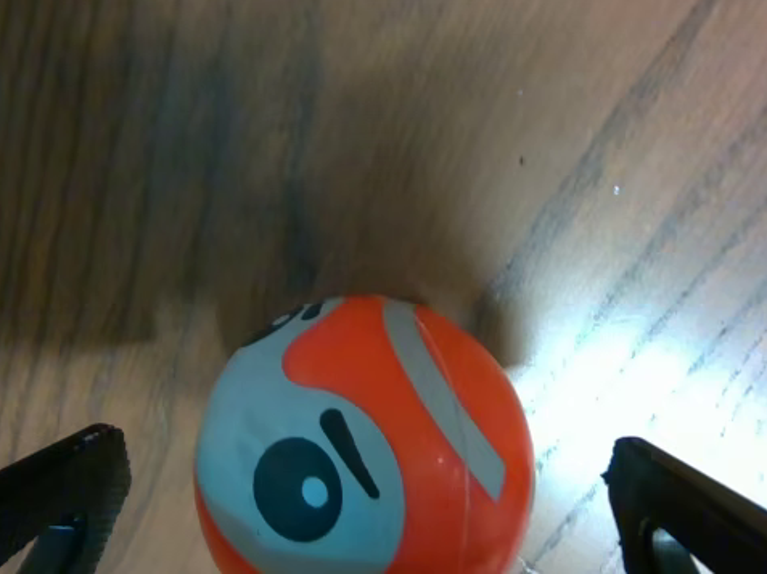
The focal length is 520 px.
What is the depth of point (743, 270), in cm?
11.5
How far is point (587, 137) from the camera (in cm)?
10.9
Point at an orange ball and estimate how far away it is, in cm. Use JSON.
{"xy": [362, 468], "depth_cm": 6.8}
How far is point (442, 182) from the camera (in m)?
0.112
